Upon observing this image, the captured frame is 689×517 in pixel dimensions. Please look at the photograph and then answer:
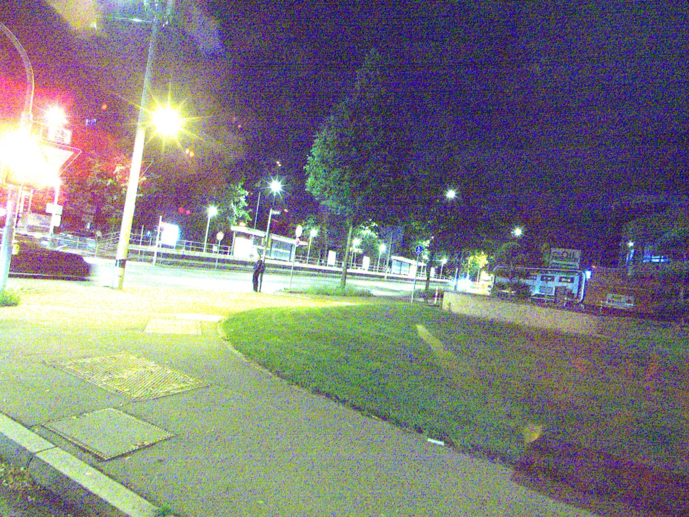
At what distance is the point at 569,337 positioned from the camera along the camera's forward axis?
6.67 m

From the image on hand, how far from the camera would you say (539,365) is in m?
5.59

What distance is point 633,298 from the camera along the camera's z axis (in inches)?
2183

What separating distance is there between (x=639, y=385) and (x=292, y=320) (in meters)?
5.82

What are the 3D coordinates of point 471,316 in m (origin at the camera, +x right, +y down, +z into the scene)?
(2.44, 1.07, 8.21)

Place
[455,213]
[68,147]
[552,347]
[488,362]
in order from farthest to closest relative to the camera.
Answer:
[455,213], [68,147], [552,347], [488,362]

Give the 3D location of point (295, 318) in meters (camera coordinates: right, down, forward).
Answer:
(-1.03, 1.20, 8.87)

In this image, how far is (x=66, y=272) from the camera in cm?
1482

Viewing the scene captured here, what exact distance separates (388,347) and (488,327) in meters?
1.86

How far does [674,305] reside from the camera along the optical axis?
10.5 meters

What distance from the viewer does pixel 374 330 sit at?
7.05 m

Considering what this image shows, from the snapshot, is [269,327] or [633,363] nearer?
[633,363]

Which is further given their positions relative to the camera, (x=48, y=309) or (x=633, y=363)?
(x=48, y=309)

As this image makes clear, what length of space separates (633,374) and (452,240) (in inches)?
1267

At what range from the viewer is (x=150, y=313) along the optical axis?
9.13 meters

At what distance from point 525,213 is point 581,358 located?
196ft

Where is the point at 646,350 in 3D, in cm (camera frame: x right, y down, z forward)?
(461, 136, 656)

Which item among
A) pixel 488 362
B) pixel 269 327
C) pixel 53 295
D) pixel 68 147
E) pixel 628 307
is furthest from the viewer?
pixel 628 307

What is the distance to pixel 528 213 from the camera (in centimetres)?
6057

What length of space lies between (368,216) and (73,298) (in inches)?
640

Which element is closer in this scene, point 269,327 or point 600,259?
point 269,327

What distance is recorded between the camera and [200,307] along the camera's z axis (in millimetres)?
10888

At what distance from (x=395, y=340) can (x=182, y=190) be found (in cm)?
6231
